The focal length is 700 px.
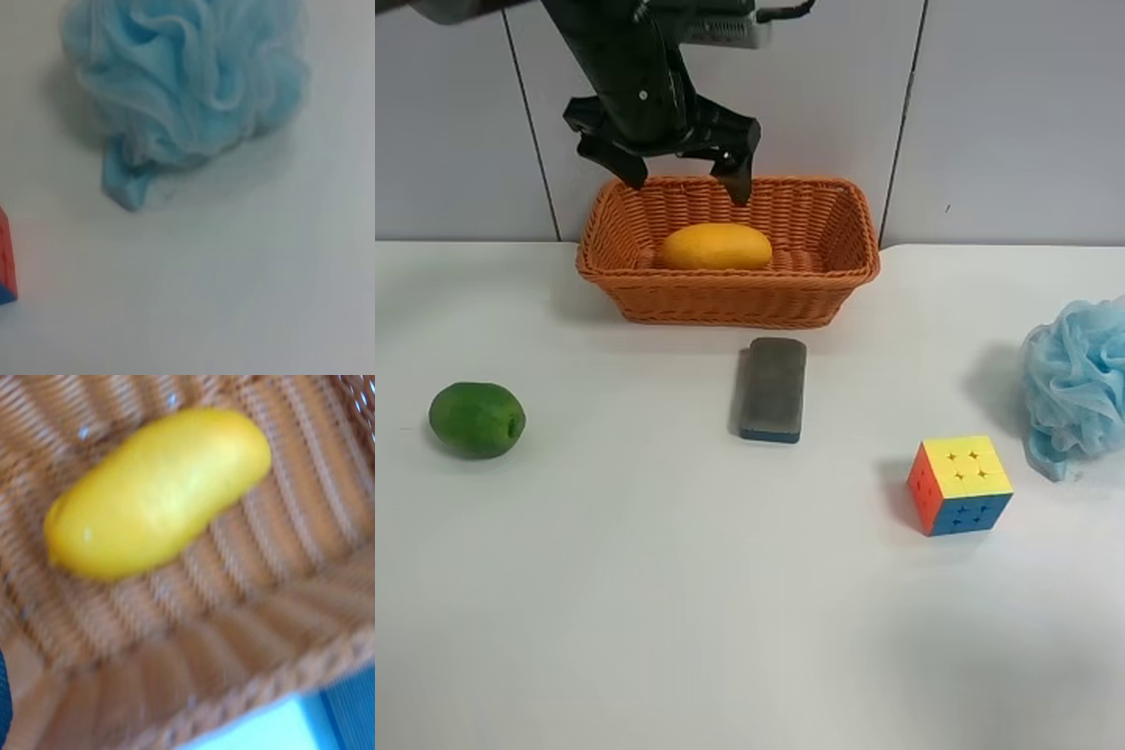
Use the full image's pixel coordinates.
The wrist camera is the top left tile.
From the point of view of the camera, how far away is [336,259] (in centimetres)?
35.1

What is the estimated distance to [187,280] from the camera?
13.84 inches

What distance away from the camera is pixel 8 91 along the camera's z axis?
0.41 meters

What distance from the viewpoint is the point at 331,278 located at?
0.35m

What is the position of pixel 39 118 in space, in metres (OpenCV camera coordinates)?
(-0.085, -0.040, 0.404)

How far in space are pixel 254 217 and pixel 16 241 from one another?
0.12m

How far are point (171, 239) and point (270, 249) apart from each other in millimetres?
51

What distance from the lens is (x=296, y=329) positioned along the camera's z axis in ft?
1.10

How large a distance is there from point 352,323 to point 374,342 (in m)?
0.01

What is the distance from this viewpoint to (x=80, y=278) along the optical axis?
14.02 inches

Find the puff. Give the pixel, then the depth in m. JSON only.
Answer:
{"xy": [188, 63], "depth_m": 0.313}

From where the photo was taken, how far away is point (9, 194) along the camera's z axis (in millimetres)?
379

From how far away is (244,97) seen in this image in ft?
1.08

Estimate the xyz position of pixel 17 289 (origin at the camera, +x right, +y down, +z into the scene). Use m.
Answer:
(-0.085, 0.051, 0.355)

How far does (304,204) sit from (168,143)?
79 millimetres
